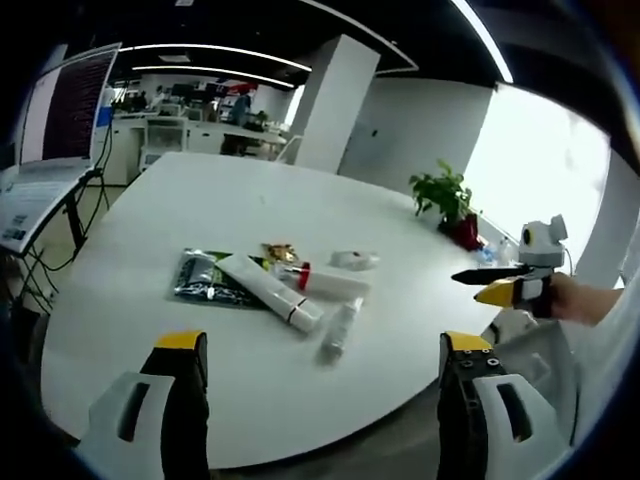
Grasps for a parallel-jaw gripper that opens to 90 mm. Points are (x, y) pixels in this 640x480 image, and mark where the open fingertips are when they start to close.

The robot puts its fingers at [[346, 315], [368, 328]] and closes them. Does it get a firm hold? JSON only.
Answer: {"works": false, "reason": "finger_hits_object"}

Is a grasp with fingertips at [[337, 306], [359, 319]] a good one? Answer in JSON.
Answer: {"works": true}

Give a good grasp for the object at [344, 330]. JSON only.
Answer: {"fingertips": [[327, 318], [355, 332]]}

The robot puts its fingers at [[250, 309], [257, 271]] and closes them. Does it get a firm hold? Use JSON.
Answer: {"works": false, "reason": "finger_hits_object"}

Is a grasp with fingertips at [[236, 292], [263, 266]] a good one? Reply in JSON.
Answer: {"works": true}

